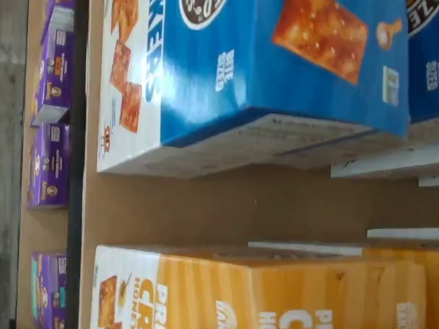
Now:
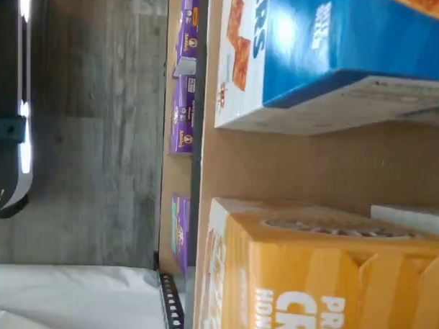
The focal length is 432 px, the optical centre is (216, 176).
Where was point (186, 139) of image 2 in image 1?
[49, 190]
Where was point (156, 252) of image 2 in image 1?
[13, 320]
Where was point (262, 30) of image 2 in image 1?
[156, 76]
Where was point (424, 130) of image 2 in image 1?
[287, 173]
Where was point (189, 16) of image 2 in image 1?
[51, 65]
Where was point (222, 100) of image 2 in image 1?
[106, 144]
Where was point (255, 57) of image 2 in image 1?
[148, 100]
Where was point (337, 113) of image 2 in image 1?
[227, 153]
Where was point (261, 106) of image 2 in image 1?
[159, 146]
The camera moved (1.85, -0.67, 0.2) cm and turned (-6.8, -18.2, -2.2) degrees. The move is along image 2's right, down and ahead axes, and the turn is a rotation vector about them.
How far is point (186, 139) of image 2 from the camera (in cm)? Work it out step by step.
Same point in image 1: (49, 190)
Lens distortion: small
Corrected for the turn = (49, 190) rotated by (6.8, 18.2, 2.2) degrees = (194, 136)
Parallax in x = 194 − 186 = 8 px, too small to triangulate
Depth ≈ 78.0 cm
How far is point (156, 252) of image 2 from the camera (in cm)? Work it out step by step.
Same point in image 1: (13, 320)
Lens distortion: small
Corrected for the turn = (13, 320) rotated by (6.8, 18.2, 2.2) degrees = (163, 250)
Parallax in x = 163 − 156 = 7 px, too small to triangulate
Depth ≈ 104.0 cm
